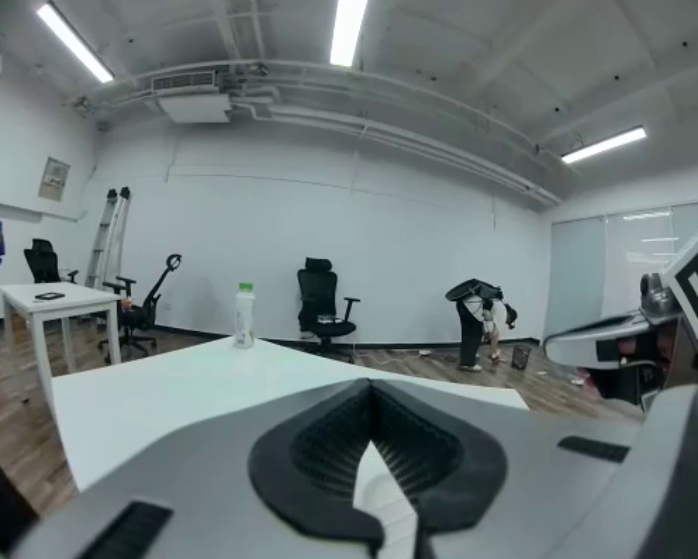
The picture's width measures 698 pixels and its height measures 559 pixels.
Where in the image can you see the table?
[175, 393]

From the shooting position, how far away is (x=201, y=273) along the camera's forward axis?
2421 mm

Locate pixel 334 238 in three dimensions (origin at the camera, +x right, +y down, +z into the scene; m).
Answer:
(-0.192, -0.523, 2.692)

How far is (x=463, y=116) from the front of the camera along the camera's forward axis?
2.31 meters

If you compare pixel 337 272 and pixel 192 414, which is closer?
pixel 192 414

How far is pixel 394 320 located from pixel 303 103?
10.473ft

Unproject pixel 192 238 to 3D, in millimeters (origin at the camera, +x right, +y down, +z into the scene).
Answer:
(-1997, -512, 2381)

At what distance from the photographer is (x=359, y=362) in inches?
94.31

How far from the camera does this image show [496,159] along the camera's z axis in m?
2.86

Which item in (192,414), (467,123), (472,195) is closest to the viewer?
(192,414)

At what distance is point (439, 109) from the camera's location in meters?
2.25

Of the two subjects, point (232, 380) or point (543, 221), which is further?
point (543, 221)

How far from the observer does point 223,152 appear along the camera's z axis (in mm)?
2394

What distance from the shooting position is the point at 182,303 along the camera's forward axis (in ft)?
7.81

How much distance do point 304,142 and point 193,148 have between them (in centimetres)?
155.9

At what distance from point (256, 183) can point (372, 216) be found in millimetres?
1558

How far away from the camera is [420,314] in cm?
293.2

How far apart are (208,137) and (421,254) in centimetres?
341.5
